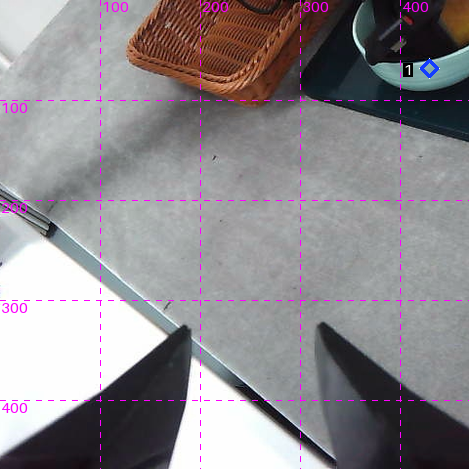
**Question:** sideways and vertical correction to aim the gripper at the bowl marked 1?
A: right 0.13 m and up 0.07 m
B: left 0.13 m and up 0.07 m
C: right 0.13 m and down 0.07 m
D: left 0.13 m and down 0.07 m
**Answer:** A

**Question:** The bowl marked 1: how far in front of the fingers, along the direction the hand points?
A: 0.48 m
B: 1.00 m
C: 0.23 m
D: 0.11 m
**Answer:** C

